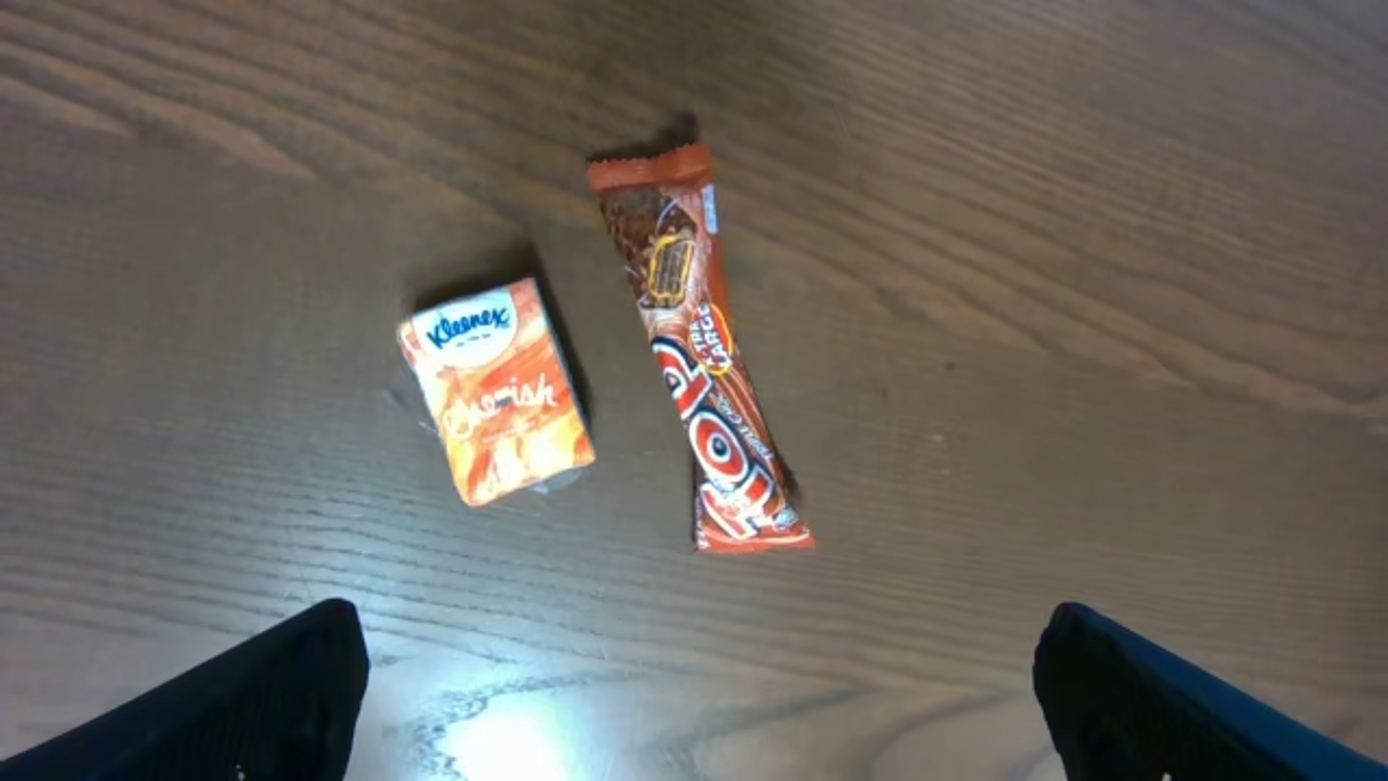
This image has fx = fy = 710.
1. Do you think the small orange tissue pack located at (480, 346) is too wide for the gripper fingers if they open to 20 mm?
yes
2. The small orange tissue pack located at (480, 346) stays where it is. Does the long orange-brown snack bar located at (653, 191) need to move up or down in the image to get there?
down
